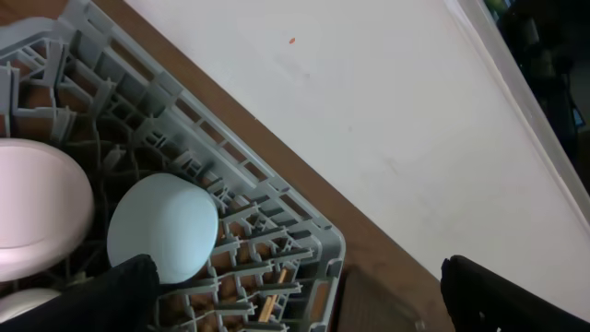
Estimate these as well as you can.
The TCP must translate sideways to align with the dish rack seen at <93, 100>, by 0.238 metres left.
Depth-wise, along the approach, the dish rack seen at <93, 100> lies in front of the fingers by 0.274 metres.
